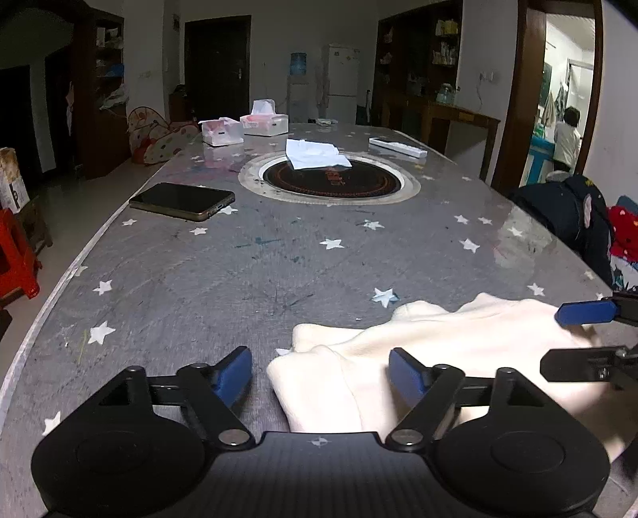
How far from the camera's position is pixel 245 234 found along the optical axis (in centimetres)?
30.5

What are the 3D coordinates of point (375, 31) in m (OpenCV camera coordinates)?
(0.871, -3.983, 3.433)

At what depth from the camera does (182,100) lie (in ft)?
10.717

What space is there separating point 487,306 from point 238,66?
4.871 m

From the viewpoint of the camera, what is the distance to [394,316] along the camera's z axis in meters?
0.206

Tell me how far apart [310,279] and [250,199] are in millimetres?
190

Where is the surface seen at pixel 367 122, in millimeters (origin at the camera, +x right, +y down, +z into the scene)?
(711, -2442, 4085)

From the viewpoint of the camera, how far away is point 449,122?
2539 millimetres

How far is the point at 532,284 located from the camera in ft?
0.870

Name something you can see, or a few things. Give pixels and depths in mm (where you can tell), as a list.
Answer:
- red stool (16, 255)
- grey star-patterned table (239, 279): 246 mm
- dark phone (181, 200): 358 mm
- round inset hotplate (375, 185): 457 mm
- white cloth (315, 155): 559 mm
- person (568, 138)

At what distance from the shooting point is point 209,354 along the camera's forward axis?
18.2cm

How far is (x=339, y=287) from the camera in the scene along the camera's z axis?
245 millimetres

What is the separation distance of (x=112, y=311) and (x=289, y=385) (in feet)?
0.573

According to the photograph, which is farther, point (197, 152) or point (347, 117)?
point (347, 117)

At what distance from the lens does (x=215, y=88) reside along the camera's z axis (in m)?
3.641

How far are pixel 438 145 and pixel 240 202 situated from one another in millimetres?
3106

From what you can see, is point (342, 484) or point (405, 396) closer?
point (342, 484)

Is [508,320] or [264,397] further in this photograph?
[508,320]
